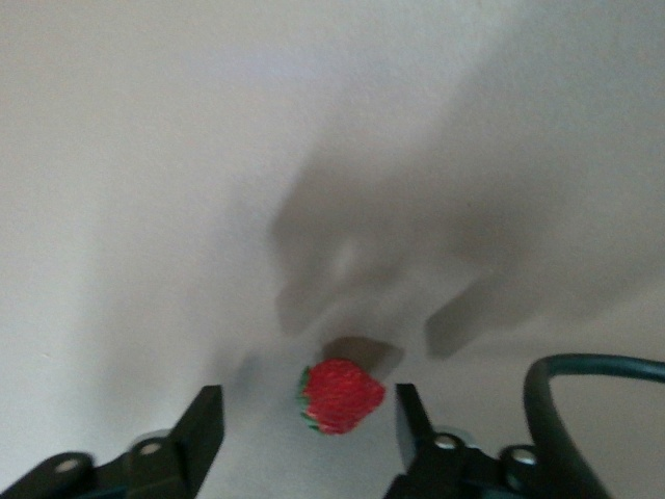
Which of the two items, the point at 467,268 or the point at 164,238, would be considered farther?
the point at 164,238

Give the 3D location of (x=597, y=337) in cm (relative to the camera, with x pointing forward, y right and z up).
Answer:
(15.9, 10.5, -3.4)

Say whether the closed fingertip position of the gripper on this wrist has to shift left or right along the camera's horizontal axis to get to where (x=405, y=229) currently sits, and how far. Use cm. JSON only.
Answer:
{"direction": "right", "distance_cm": 3.9}

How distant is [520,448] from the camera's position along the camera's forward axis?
0.345 ft

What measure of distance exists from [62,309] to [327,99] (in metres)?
0.18

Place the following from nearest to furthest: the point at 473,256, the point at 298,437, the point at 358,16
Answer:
the point at 358,16 < the point at 473,256 < the point at 298,437

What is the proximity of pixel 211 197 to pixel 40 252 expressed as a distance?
0.10 meters

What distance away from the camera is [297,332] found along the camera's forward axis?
0.615ft

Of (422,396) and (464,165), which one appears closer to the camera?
(464,165)

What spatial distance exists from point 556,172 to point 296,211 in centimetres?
9.7

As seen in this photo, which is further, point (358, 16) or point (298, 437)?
point (298, 437)

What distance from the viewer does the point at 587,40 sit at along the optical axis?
0.12 metres

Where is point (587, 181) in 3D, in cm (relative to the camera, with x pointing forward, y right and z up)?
(13.8, 8.7, 2.4)

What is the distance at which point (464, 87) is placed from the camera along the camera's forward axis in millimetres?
135

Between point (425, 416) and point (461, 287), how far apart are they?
56 millimetres

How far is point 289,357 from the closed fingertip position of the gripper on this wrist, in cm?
3.3

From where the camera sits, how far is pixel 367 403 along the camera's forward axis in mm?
171

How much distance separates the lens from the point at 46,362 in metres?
0.23

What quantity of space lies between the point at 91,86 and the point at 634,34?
19.3cm

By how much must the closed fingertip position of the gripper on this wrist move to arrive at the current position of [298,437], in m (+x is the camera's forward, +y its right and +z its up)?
(0.050, -0.009, -0.040)

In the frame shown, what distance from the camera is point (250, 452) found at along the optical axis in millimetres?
226

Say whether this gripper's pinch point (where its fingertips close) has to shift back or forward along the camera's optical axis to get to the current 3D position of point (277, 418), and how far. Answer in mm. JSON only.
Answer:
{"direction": "forward", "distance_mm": 48}

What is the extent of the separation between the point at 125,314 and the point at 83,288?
0.03 m

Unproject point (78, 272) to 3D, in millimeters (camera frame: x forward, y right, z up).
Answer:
(200, -129, -11)

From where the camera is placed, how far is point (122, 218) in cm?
18.3

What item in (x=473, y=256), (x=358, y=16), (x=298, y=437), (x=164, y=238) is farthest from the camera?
(x=298, y=437)

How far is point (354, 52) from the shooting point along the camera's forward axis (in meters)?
0.14
